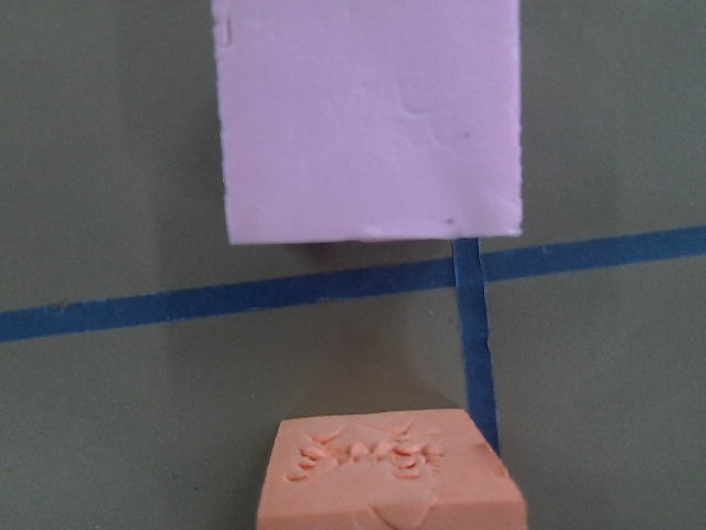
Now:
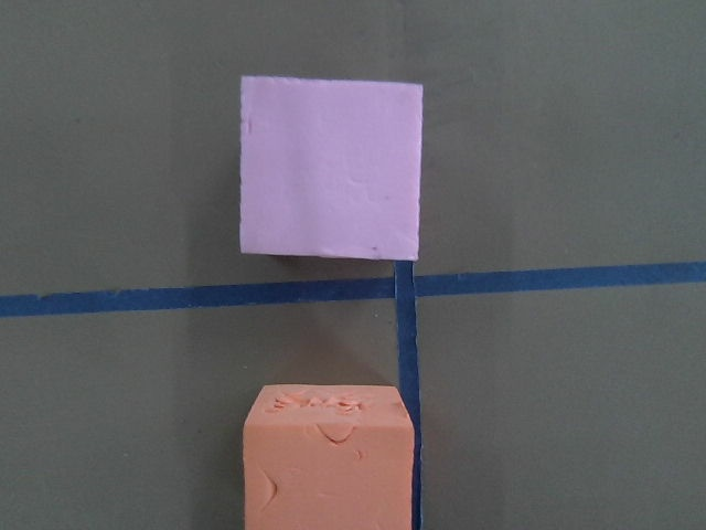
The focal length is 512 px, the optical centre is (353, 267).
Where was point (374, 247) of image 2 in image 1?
[449, 220]
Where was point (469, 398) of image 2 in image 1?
[564, 415]
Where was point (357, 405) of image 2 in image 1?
[423, 454]
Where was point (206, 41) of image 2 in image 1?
out of view
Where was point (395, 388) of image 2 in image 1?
[464, 411]
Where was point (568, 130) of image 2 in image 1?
[690, 29]
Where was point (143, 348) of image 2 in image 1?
[109, 382]
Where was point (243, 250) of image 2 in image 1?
[234, 238]
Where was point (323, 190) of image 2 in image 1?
[360, 130]
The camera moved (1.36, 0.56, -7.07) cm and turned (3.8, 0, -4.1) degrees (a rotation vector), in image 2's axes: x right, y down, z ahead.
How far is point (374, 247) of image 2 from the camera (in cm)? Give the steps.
Match in image 1: (449, 220)
Lens distortion: small
Without the rotation = (449, 220) rotated by (-3.8, 0, 4.1) degrees = (451, 261)
Disparity in x = 451 - 374 = 77 px
Pixels from centre = 451 - 353 = 98 px
Depth = (focal length * move right - pixels from centre * move ahead) / disparity = (512 * 1.36 - 98 * (-7.07)) / 77 = (696.32 - (-692.86)) / 77 = 1389.18 / 77 = 18.0 cm
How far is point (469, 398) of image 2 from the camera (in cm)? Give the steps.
Match in image 1: (564, 415)
Lens distortion: small
Without the rotation = (564, 415) rotated by (-3.8, 0, 4.1) degrees = (556, 468)
Disparity in x = 556 - 469 = 87 px
Pixels from centre = 556 - 353 = 203 px
Depth = (focal length * move right - pixels from centre * move ahead) / disparity = (512 * 1.36 - 203 * (-7.07)) / 87 = (696.32 - (-1435.21)) / 87 = 2131.53 / 87 = 24.5 cm
